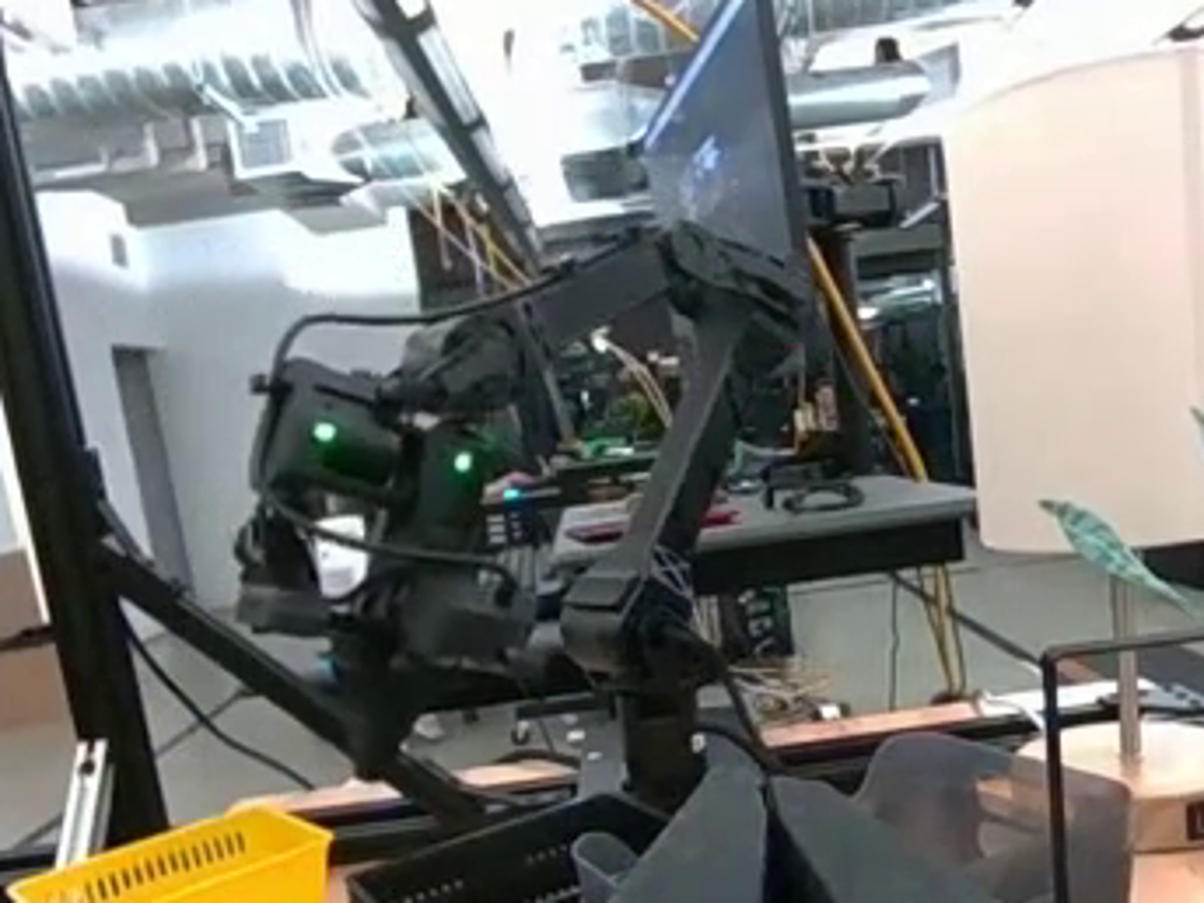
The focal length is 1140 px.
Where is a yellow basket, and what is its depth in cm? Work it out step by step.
Pixel: (232, 866)
Opposite edges: (46, 871), (326, 867)
Apparent span = √((326 − 46)² + (871 − 867)²) = 280 px
True span ≈ 14.8 cm
Distance from the camera = focal length × true span / apparent span = 1140 × 14.8 / 280 = 60.3 cm
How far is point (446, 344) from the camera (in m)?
0.655
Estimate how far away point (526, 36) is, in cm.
410.7
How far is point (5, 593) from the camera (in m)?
3.964
